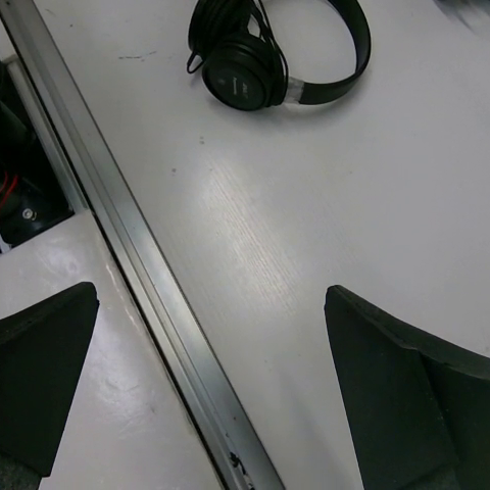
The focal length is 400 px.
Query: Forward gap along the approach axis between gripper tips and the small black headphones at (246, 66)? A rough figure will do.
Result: 25 centimetres
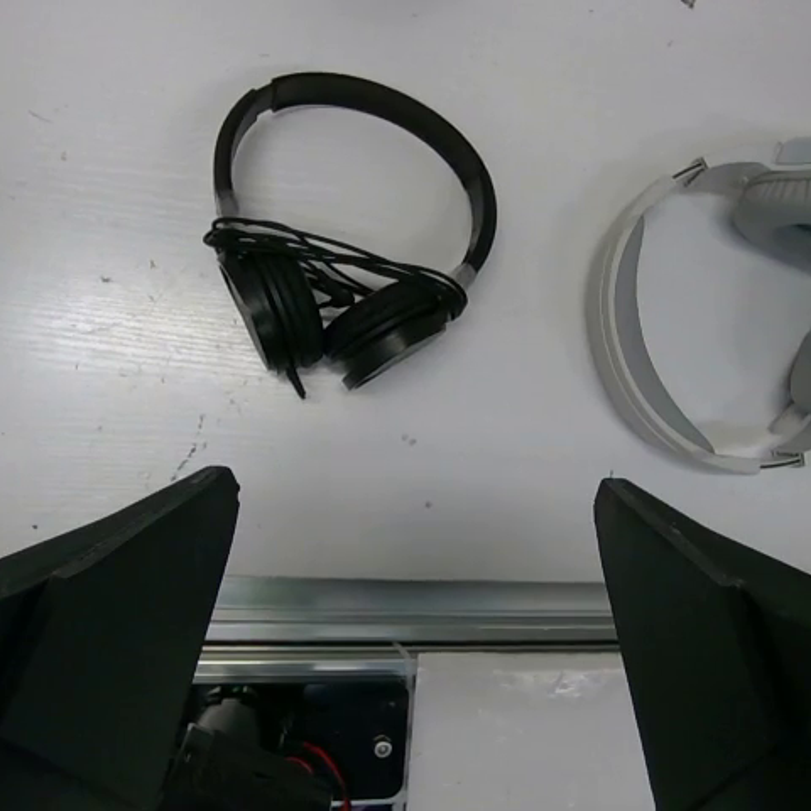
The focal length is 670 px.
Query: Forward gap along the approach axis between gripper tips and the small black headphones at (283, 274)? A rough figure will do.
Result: 17 centimetres
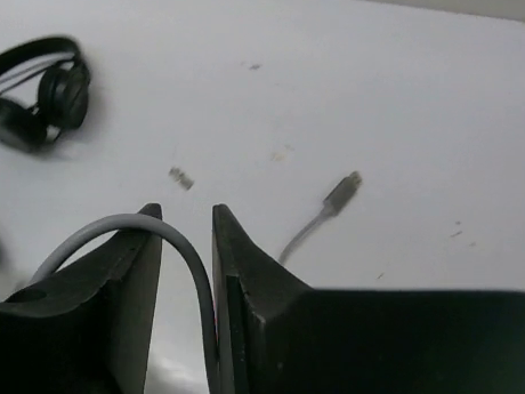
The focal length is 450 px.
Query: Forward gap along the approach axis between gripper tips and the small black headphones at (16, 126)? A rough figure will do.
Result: 24 centimetres
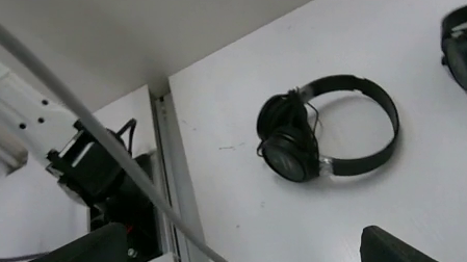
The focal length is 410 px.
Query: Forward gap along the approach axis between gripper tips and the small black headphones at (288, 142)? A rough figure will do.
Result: 25 centimetres
